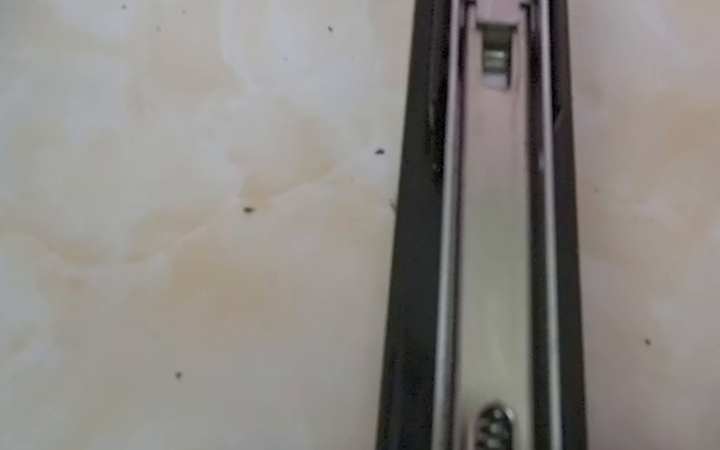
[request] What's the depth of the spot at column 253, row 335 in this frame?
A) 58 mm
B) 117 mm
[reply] B
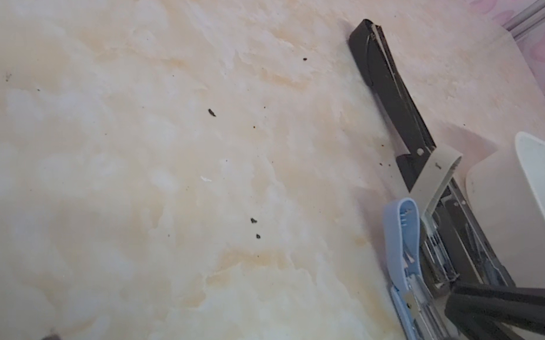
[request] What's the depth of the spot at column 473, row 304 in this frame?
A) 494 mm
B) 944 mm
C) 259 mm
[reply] C
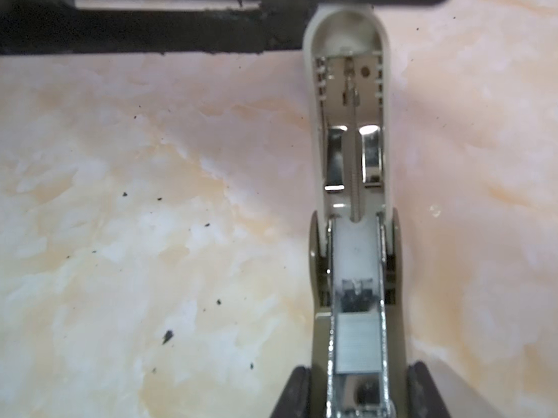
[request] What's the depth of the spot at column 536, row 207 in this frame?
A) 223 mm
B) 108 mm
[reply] B
